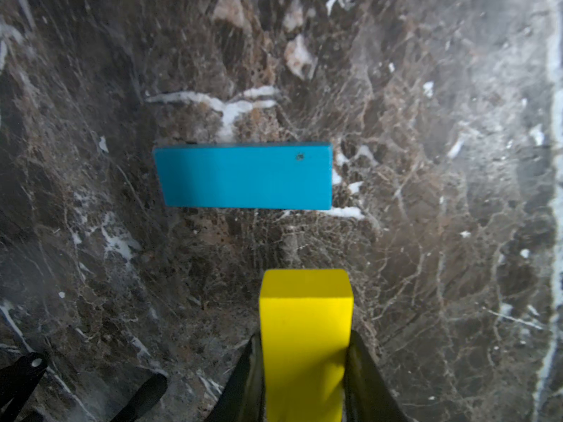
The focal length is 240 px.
Measure the width of the cyan block @ [247, 177] from the image.
Answer:
3.0cm
How long is the cyan block @ [247, 177] in reality?
Answer:
9.0cm
How far back from the lens is the yellow building block @ [305, 333]?
Answer:
7.9cm
